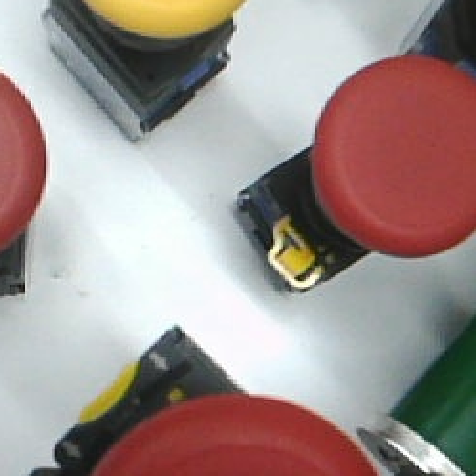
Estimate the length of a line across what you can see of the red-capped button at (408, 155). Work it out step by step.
Real size ~ 3.8 cm
Endpoints: (408, 56), (408, 255)
Apparent size = 255 - 56 = 199 px
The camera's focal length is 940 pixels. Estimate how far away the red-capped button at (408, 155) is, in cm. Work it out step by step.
Distance from the camera = focal length * real size / apparent size = 940 * 3.8 / 199 = 17.9 cm
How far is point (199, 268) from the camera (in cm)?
24.5
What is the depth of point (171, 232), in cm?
24.4
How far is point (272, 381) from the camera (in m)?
0.25
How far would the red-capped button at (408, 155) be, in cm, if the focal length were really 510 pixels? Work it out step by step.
Distance from the camera = focal length * real size / apparent size = 510 * 3.8 / 199 = 9.7 cm
